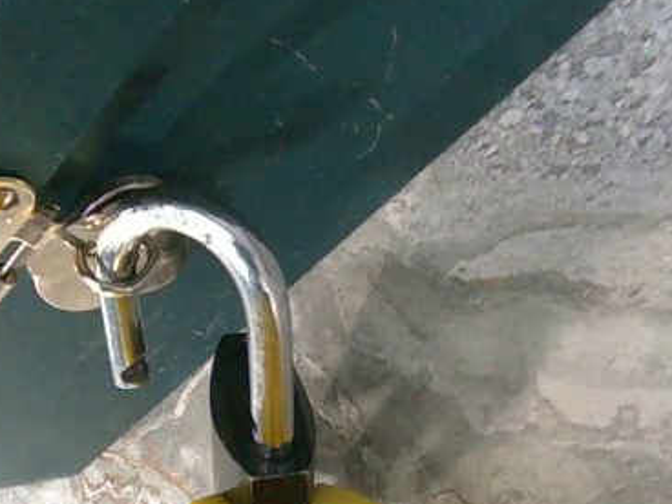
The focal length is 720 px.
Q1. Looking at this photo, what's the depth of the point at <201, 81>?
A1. 0.074 metres.

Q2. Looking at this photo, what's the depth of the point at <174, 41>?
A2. 0.068 metres.

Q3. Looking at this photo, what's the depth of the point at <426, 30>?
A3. 0.086 metres.

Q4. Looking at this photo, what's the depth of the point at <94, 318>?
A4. 0.103 metres.

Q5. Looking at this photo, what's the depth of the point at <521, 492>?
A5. 0.100 metres.

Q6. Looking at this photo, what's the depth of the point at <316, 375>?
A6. 0.121 metres.

